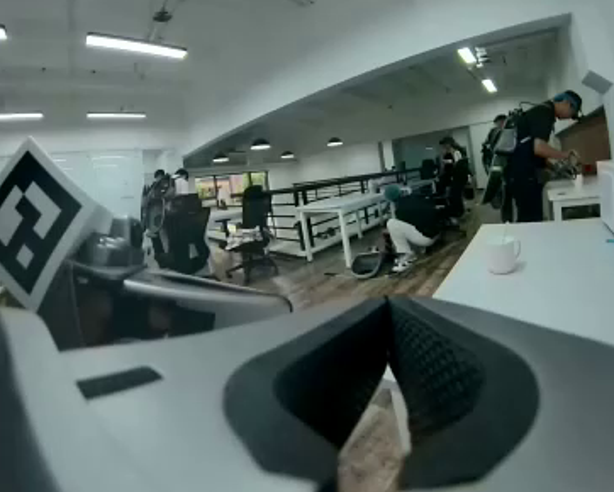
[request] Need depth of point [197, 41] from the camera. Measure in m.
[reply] Roughly 3.48 m.
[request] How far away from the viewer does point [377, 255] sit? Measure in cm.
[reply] Roughly 280 cm.
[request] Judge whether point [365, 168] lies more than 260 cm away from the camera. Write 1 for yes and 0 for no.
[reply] 1
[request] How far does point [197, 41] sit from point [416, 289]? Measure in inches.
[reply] Roughly 193 in.
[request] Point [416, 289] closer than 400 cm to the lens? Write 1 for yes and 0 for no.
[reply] 1
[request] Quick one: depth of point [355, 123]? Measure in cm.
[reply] Roughly 487 cm.
